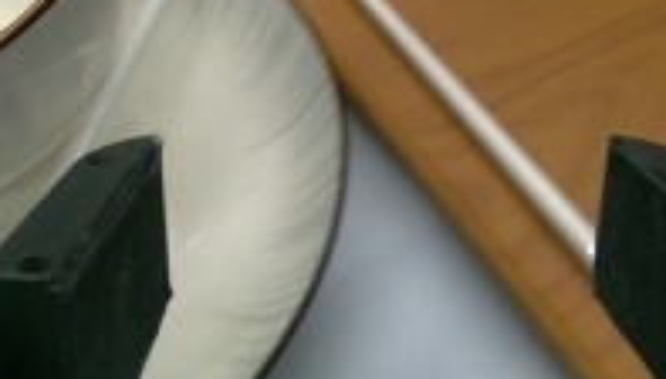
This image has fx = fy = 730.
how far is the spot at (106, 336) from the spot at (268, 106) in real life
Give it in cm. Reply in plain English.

The segment joining the spot at (268, 106) and the spot at (106, 336) has a length of 11.9 cm.

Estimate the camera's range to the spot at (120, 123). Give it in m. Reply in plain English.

Along the camera's viewing axis, the spot at (120, 123) is 0.196 m out.

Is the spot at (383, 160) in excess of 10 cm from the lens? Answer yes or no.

Yes.

